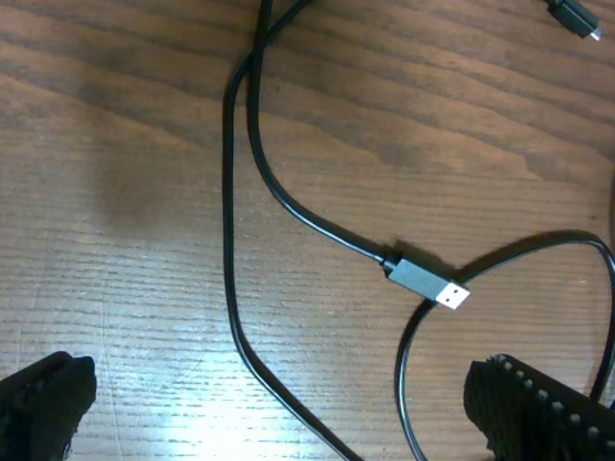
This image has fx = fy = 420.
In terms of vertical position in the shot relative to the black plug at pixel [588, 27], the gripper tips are further down.
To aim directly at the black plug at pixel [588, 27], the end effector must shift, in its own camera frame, up.
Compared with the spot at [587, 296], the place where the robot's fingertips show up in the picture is lower.
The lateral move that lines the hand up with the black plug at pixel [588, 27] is 5.8 in right.
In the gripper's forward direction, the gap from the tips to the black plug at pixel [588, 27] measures 5.8 in.
